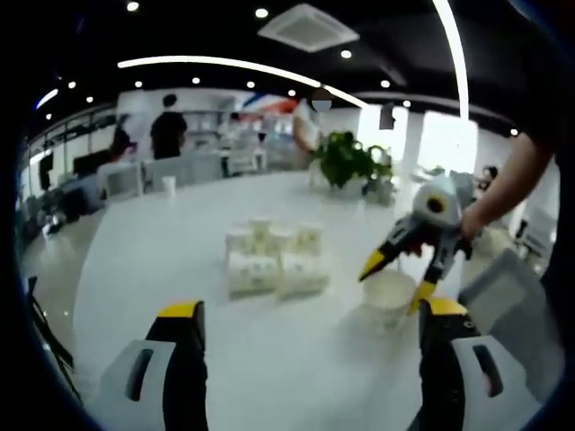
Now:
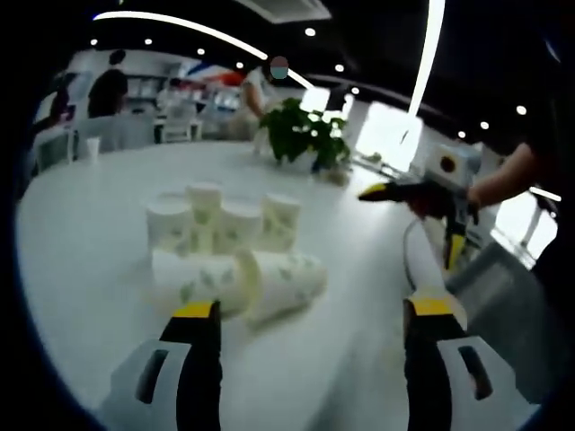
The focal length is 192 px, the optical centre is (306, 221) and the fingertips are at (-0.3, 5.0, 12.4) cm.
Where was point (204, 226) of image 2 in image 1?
[260, 242]
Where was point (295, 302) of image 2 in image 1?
[306, 287]
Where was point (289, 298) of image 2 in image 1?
[302, 283]
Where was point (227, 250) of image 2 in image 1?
[272, 254]
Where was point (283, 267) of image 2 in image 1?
[299, 264]
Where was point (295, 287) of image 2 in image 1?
[305, 277]
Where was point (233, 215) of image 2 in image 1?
[275, 235]
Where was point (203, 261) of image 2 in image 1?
[256, 259]
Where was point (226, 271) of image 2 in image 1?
[268, 264]
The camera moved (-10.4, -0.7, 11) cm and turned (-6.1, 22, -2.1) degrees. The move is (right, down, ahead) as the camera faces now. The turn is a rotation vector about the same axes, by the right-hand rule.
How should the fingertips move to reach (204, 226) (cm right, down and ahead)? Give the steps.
In image 1: (260, 242)
Lens distortion: too large to triangulate
Estimated depth: about 20.6 cm
Right of the camera: about -12.3 cm
Down from the camera: about 0.7 cm
From the fingertips = (right, down, depth) - fingertips = (-12.3, 0.7, 20.6) - (-0.3, 5.0, 12.4) = (-12.0, -4.3, 8.2) cm
Would the fingertips close on that exact spot? no
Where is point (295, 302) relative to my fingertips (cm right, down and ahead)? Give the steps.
In image 1: (306, 287)
Lens distortion: small
Without the rotation = (306, 287) rotated by (6.1, -22, 2.1) degrees = (227, 267)
Parallax in x = 227 - 295 = -68 px
Pixels from centre = 227 - 306 = -79 px
Depth = (focal length * move right - pixels from centre * move ahead) / parallax = (192 * (-10.4) - (-79) * 11) / (-68) = (-1996.8 - (-869)) / (-68) = -1127.8 / (-68) = 16.6 cm
Right of the camera: about -1.1 cm
Down from the camera: about 7.5 cm
From the fingertips = (right, down, depth) - fingertips = (-1.1, 7.5, 16.6) - (-0.3, 5.0, 12.4) = (-0.8, 2.5, 4.2) cm
Would the fingertips close on that exact spot? no
